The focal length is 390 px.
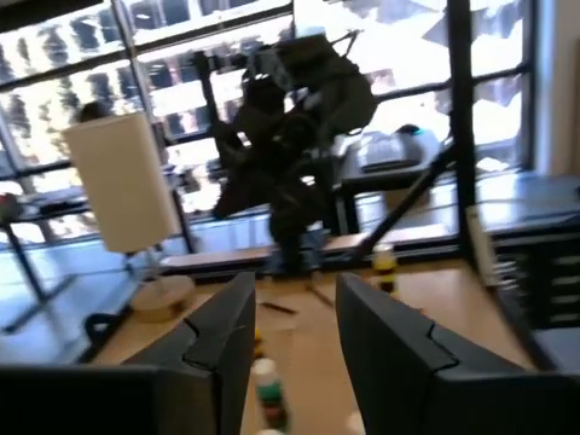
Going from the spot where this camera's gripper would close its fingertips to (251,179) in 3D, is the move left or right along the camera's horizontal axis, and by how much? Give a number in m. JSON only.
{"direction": "left", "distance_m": 0.048}

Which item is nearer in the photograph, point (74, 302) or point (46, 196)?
point (46, 196)

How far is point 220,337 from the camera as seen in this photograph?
67mm

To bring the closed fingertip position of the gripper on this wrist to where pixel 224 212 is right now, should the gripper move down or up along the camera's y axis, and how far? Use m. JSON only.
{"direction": "up", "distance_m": 0.027}

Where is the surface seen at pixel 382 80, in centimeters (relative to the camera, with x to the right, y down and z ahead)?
(76.3, -114.6, 334.2)

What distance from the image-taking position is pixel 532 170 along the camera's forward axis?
3.462m

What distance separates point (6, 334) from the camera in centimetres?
249.3

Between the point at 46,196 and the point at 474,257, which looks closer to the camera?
the point at 474,257

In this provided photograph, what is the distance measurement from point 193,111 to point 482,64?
96.26 inches

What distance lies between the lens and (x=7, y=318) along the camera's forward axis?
8.871 ft

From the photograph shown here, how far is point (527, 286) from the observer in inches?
32.29

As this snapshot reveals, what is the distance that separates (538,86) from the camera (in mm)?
3152

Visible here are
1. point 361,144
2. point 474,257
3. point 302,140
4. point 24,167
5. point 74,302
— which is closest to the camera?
point 302,140

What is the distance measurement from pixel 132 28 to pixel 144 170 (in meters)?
3.200

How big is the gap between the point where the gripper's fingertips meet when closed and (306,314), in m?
0.648

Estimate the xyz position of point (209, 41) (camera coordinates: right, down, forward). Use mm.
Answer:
(-695, -1510, 3315)

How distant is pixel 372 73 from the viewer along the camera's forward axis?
3.326 m

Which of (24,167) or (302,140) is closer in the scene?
(302,140)

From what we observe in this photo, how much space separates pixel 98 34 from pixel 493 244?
11.976 ft

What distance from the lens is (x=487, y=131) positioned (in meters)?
3.426

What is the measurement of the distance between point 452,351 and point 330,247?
2.866 feet

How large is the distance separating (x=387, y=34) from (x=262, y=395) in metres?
3.311

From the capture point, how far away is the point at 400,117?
11.209ft

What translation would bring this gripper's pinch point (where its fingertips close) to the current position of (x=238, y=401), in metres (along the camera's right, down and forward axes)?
(-0.011, 0.017, -0.033)

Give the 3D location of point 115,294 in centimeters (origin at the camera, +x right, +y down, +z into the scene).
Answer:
(-129.8, 57.0, 279.4)

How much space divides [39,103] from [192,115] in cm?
151.4

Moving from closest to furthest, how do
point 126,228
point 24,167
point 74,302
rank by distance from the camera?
1. point 126,228
2. point 74,302
3. point 24,167
